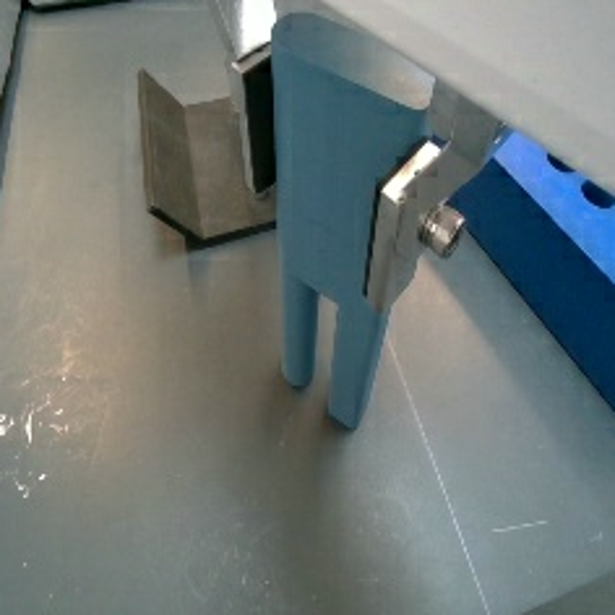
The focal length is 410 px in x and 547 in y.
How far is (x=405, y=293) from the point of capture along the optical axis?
10.48 inches

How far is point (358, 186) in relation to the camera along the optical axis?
0.133 m

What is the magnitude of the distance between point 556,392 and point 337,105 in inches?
7.75

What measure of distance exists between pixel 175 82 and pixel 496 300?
0.304 meters

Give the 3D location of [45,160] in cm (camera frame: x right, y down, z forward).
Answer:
(-20.7, -8.8, 31.7)

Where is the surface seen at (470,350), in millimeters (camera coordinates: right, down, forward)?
(99, 20, 248)

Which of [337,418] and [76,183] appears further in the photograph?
[76,183]

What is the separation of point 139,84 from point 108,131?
5.3cm

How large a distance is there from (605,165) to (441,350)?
19.2cm

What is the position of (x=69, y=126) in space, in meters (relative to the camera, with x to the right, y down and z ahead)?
(-0.200, -0.114, 0.336)

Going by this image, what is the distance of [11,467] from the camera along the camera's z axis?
0.211m

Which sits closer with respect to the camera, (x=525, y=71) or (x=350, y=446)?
(x=525, y=71)

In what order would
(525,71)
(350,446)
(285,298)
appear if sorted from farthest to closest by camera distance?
(350,446), (285,298), (525,71)

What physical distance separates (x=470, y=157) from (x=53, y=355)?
244mm

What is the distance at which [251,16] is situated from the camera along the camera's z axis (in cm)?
13.1

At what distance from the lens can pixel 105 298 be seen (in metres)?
0.260

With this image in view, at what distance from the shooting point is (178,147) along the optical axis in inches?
11.94

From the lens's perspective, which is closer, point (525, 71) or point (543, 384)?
point (525, 71)

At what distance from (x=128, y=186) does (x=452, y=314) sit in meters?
0.243

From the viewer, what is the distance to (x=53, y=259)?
27.3 centimetres

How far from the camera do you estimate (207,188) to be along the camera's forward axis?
297 mm

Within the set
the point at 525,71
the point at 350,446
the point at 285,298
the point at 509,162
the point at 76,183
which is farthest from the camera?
the point at 76,183

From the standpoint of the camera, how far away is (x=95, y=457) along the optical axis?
214 millimetres
